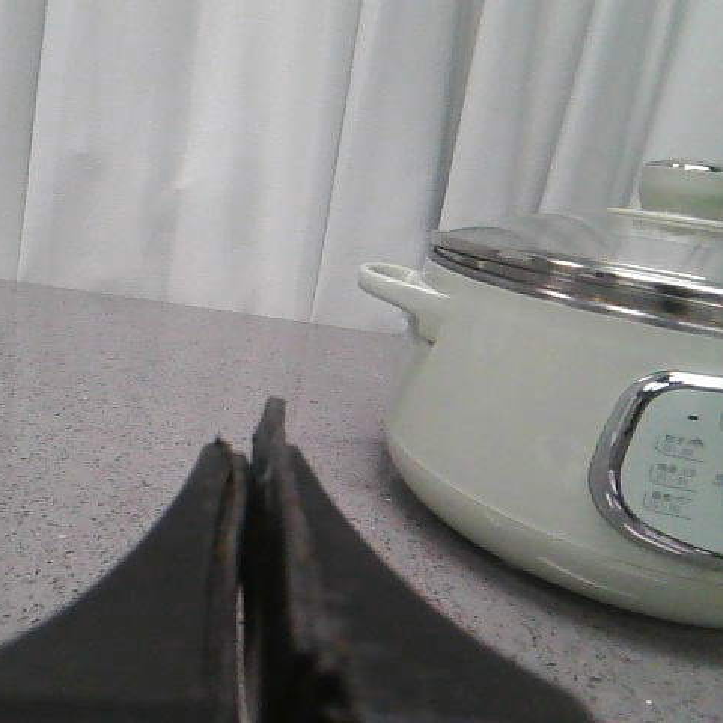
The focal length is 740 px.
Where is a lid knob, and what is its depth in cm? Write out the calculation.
Location: (698, 189)
Endpoints: (685, 214), (693, 162)
Apparent size = √((693 - 685)² + (214 - 162)²) = 53 px
True size ≈ 2.5 cm
Depth = focal length · true size / apparent size = 740 · 2.5 / 53 = 34.9 cm
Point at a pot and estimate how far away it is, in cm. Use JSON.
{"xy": [564, 425], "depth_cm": 30.3}
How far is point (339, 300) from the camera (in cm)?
79.6
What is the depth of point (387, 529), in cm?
37.2
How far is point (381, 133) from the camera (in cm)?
74.6
